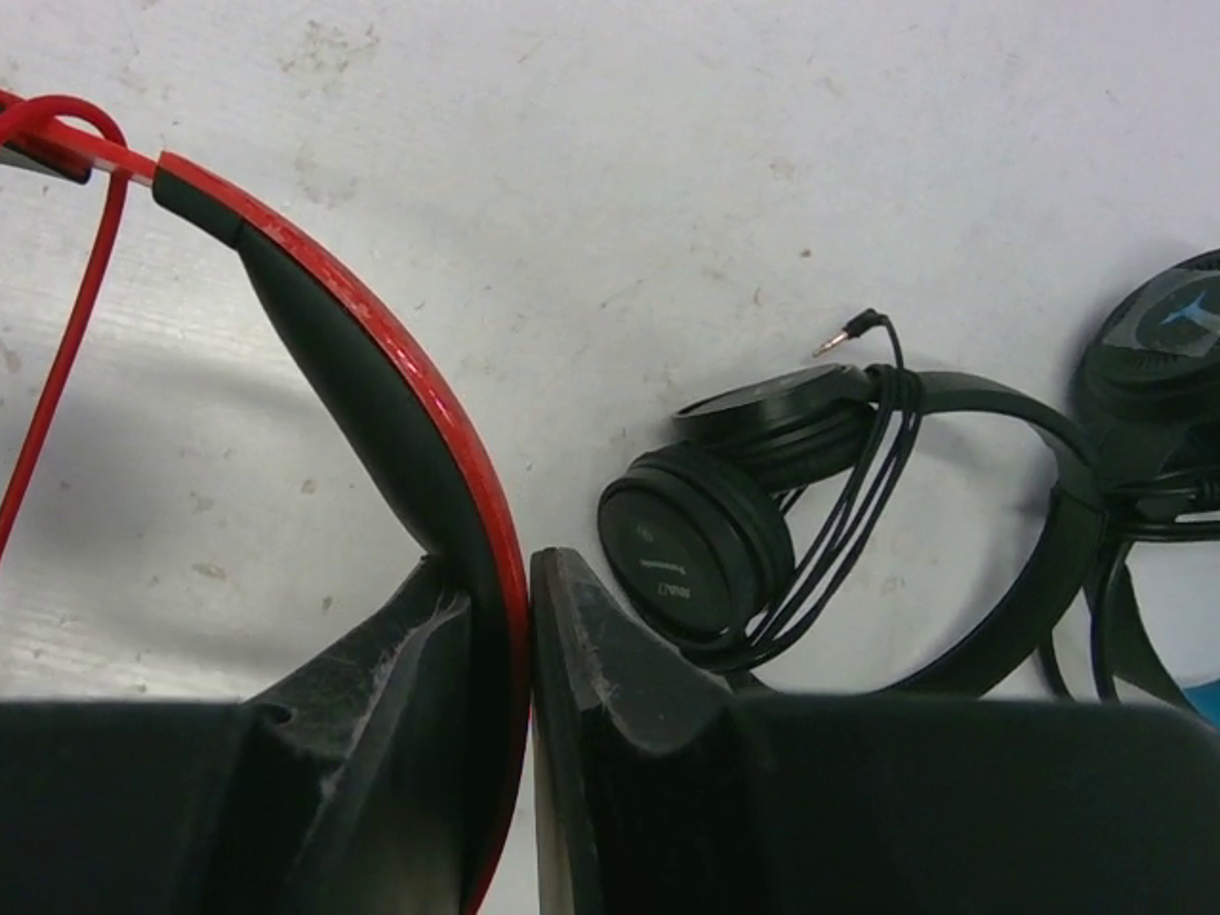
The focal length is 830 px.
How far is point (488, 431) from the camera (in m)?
0.313
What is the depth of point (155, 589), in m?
0.287
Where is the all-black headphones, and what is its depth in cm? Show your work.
Pixel: (744, 515)
Edge pixels: (781, 651), (932, 373)
Apparent size = √((932 - 781)² + (651 - 373)²) = 316 px
True size ≈ 10.9 cm
Distance from the camera = focal length × true size / apparent size = 830 × 10.9 / 316 = 28.6 cm
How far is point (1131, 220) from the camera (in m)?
0.378
